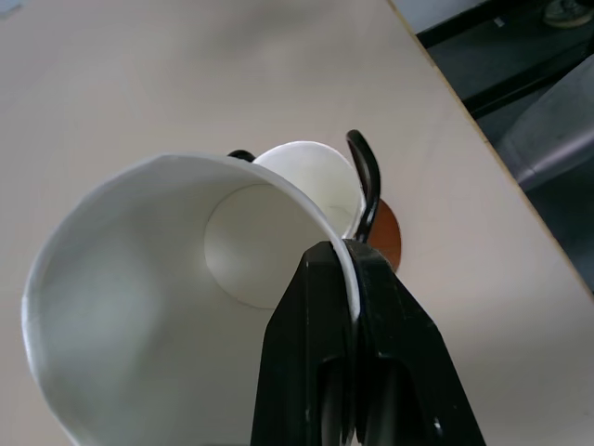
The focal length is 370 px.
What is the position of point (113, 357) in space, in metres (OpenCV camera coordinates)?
(-0.047, 0.033, 0.091)

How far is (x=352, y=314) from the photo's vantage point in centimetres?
6.6

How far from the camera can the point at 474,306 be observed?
261 mm

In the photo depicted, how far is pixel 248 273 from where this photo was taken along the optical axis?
148mm

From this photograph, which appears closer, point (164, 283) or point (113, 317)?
point (113, 317)

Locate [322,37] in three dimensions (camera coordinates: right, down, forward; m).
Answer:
(0.024, -0.189, 0.363)

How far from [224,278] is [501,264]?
21.1cm

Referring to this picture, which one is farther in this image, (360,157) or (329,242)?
(360,157)

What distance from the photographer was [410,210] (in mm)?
293

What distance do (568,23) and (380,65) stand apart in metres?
1.031

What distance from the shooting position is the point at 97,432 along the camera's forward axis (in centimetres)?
7.6

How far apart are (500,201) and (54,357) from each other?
0.292 m

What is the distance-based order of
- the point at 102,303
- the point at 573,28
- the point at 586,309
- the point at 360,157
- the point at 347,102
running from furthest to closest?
the point at 573,28
the point at 347,102
the point at 586,309
the point at 360,157
the point at 102,303

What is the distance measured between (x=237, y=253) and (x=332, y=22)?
313 mm

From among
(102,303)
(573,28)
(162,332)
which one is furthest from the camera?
(573,28)

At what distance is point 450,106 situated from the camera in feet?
1.019

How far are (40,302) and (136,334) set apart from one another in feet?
0.101

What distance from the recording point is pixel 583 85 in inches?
15.04

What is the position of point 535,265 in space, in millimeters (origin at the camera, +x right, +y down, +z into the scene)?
(169, 28, 258)

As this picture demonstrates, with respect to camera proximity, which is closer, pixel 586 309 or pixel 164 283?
pixel 164 283

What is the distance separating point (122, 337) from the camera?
9.7 cm

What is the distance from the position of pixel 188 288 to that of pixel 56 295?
2.35 inches

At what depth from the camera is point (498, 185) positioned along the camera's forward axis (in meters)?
0.281
